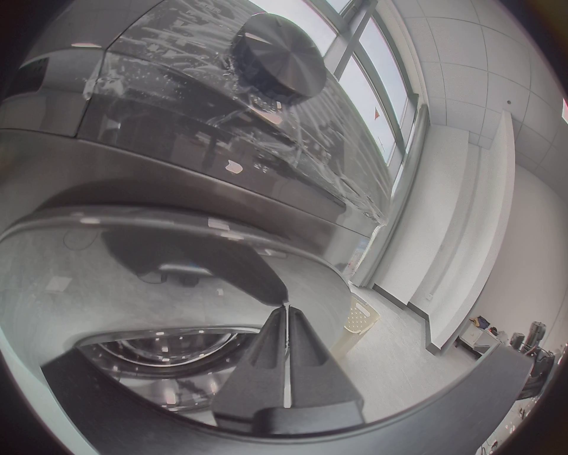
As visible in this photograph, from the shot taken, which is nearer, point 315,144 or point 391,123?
point 315,144

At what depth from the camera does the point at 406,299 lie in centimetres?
168.1

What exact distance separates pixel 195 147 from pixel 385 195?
0.27m

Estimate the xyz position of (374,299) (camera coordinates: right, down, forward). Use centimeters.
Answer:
(119.1, 94.8, 171.7)

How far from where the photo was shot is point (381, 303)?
5.481 ft

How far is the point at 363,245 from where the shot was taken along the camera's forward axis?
25.5 centimetres

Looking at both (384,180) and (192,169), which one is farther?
(384,180)

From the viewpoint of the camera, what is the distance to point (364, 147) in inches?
5.76

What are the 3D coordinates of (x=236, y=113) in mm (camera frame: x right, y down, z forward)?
(-23, -56, 63)

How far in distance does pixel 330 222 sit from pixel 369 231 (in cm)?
13.4

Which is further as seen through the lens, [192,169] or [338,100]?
[338,100]

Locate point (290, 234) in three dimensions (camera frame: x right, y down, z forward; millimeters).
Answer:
(6, 6, 125)

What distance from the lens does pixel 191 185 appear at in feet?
0.22

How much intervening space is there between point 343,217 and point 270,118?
0.412 ft

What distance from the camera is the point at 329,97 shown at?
9.6cm

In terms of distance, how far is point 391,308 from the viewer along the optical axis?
5.355 ft

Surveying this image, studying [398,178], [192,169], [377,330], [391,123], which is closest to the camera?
[192,169]

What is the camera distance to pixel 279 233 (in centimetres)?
11.8

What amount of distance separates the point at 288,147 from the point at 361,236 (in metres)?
0.20

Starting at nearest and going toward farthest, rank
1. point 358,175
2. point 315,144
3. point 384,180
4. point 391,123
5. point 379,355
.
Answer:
point 315,144, point 358,175, point 384,180, point 379,355, point 391,123

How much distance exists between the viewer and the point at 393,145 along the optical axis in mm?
1559

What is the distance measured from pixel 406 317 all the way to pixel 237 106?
248.9 cm
